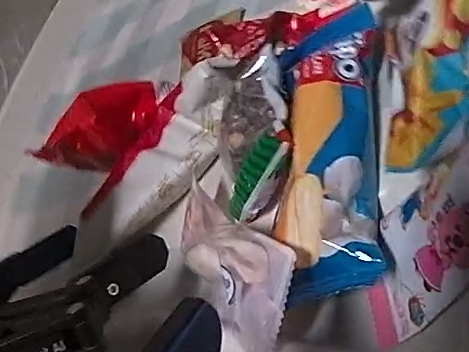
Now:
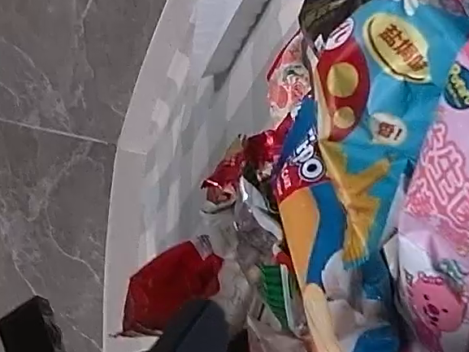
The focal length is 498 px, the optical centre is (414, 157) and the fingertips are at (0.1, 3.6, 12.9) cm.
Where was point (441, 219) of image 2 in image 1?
out of view
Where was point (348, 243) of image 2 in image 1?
[390, 150]
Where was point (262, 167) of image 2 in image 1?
[278, 44]
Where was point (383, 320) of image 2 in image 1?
[371, 238]
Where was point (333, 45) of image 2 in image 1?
out of view
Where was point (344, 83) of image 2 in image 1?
[466, 10]
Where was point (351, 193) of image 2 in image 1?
[425, 106]
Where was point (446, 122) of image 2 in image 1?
out of view
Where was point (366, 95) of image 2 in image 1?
out of view
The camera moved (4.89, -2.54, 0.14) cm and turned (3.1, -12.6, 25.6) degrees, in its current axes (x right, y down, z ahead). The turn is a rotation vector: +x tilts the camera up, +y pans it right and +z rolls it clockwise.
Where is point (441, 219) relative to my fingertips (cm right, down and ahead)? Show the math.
In image 1: out of view, so can't triangulate
Depth by eye: about 12.0 cm
Right of the camera = (x - centre x) * depth / focal length = (441 - 414) * 12.0 / 498 = 0.7 cm
Down from the camera = (y - centre y) * depth / focal length = (219 - 157) * 12.0 / 498 = 1.5 cm
From the fingertips = (right, down, depth) - fingertips = (0.7, 1.5, 12.0) - (0.1, 3.6, 12.9) = (0.6, -2.1, -0.9) cm
Is that point where the fingertips would close? no
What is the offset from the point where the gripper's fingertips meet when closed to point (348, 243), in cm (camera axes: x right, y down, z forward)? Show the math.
In image 1: (390, 150)
Lens distortion: small
Corrected for the turn = (390, 150) rotated by (-3.1, 12.6, -25.6) degrees = (502, 163)
Shift in x = 502 - 348 = 154 px
Pixels from centre = 502 - 414 = 88 px
Depth = (focal length * move right - pixels from centre * move ahead) / shift = (498 * 4.89 - 88 * 0.14) / 154 = (2435.22 - 12.32) / 154 = 2422.9 / 154 = 15.7 cm
Right of the camera = (x - centre x) * depth / focal length = (348 - 414) * 15.7 / 498 = -2.1 cm
Down from the camera = (y - centre y) * depth / focal length = (243 - 157) * 15.7 / 498 = 2.7 cm
From the fingertips = (right, down, depth) - fingertips = (-2.1, 2.7, 15.7) - (0.1, 3.6, 12.9) = (-2.2, -0.9, 2.8) cm
Is that point where the fingertips would close? no
